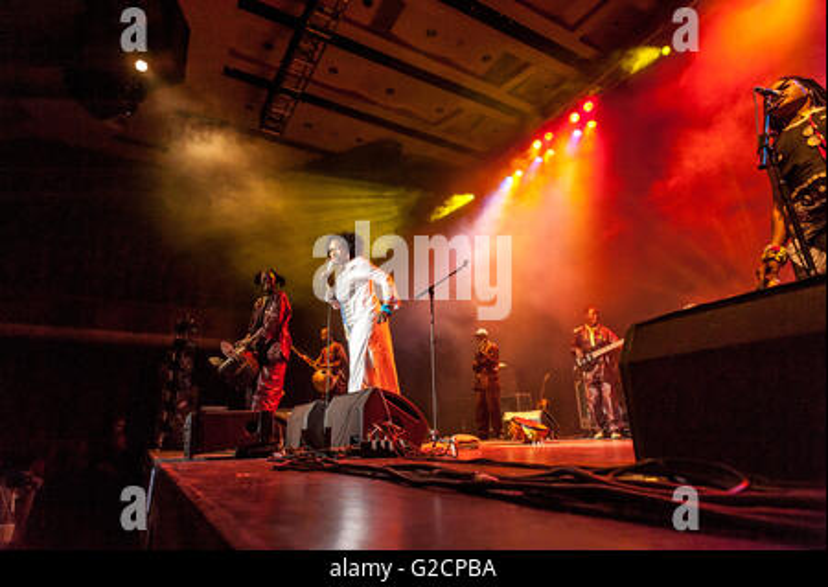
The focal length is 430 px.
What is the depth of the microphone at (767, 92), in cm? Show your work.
Edges: (753, 90), (779, 94)
Real span parallel to the image plane ≈ 16.2 cm
Span in the image = √((779 - 753)² + (94 - 90)²) = 26 px
Depth = focal length · real span / span in the image = 430 · 16.2 / 26 = 267.9 cm
